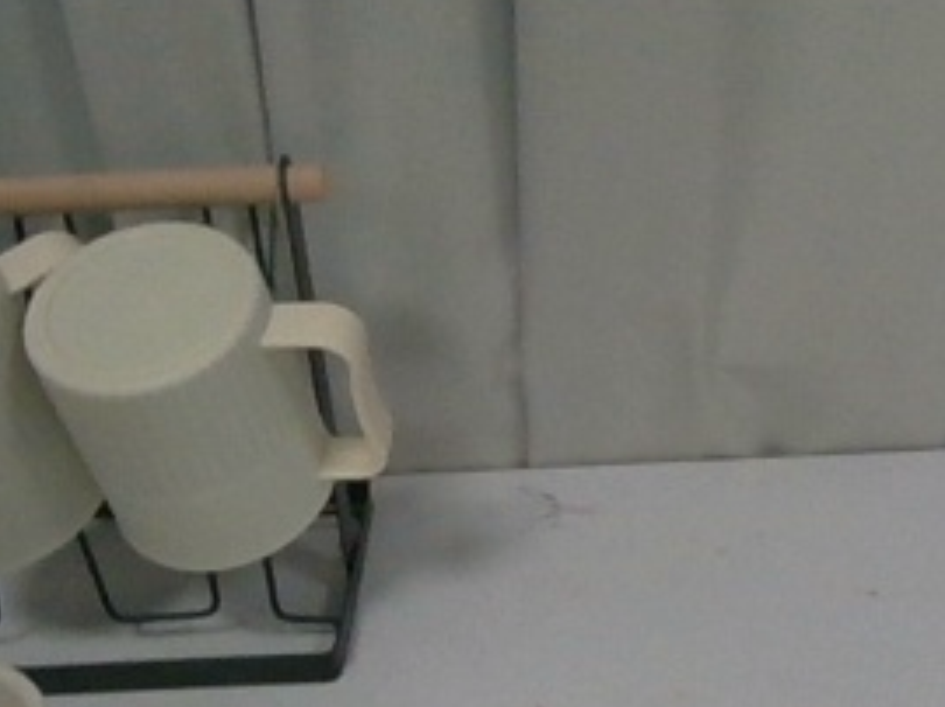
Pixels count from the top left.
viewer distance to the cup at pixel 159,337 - 42.7cm.
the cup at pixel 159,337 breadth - 9.4cm.
